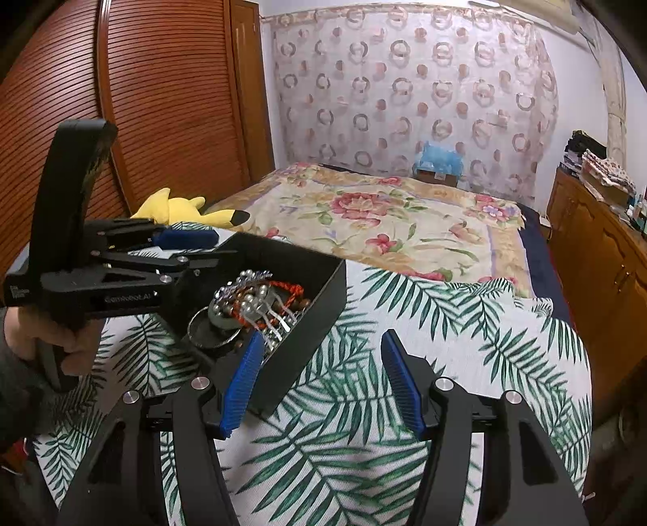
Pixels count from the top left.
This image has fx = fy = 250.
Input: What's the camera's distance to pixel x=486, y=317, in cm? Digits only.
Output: 20.7
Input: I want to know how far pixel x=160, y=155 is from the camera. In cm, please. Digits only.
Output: 79.7
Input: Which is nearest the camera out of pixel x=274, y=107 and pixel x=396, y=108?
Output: pixel x=396, y=108
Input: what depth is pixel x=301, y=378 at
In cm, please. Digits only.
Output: 18.6
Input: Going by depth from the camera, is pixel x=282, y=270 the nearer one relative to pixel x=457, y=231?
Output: yes
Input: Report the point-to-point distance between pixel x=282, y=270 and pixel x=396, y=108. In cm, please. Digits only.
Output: 188.4
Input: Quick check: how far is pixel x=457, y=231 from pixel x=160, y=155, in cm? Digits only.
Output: 124.0
